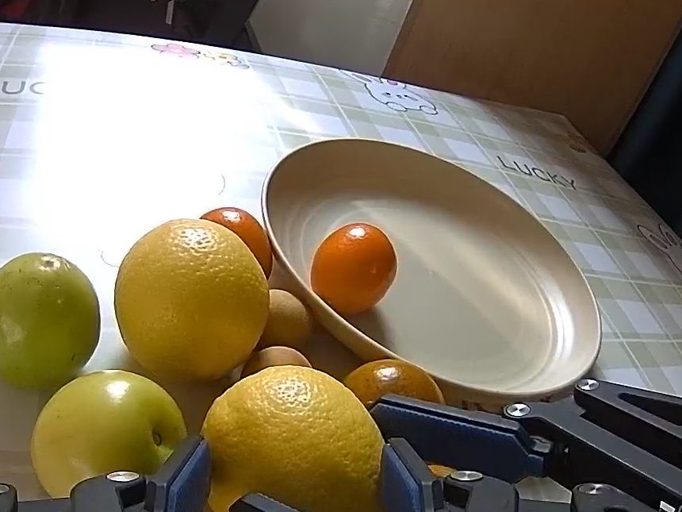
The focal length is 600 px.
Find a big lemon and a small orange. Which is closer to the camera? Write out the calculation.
Big lemon: at (192, 291), depth ≈ 19.0 cm
Small orange: at (354, 263), depth ≈ 25.0 cm
Depths: 19.0 < 25.0
Answer: big lemon
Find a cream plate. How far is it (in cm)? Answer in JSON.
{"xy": [487, 306], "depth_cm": 30.5}
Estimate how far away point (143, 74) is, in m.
0.392
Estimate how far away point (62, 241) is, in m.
0.251
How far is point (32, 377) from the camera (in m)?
0.180
